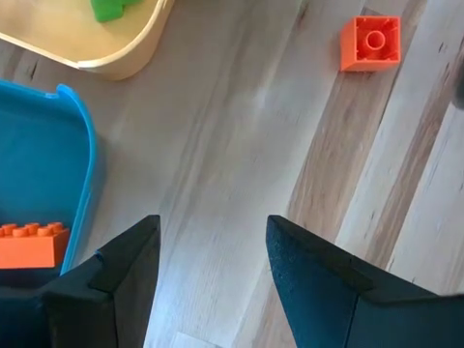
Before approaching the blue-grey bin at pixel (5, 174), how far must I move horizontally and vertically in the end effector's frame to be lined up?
It's 5.7 in to the left and 0.8 in down.
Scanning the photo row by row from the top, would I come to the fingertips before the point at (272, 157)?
No.
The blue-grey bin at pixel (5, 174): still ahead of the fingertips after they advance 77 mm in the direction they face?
yes
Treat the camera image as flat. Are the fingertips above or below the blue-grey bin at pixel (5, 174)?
The fingertips appear below the blue-grey bin at pixel (5, 174) in the camera image.
